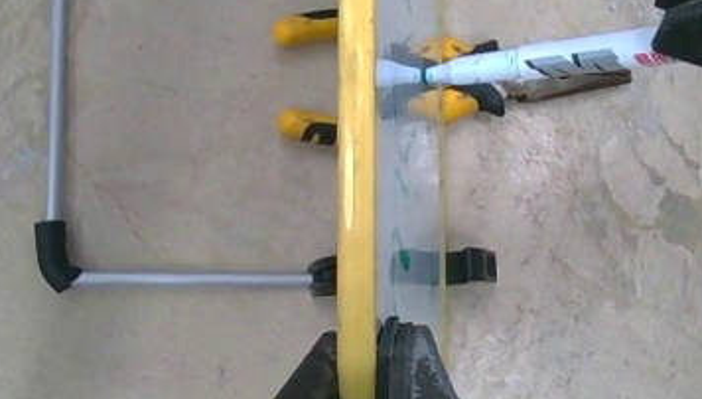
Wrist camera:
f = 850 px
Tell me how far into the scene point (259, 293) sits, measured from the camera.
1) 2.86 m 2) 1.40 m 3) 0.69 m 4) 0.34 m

4)

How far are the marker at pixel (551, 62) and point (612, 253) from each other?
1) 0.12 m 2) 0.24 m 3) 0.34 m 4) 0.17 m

4)

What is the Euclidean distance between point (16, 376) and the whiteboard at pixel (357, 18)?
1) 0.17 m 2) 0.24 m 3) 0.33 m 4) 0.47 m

2)

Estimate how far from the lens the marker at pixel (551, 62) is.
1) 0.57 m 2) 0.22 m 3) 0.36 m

2)

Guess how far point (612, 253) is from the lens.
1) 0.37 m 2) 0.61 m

1)

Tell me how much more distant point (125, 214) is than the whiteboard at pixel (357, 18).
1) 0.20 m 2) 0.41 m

1)

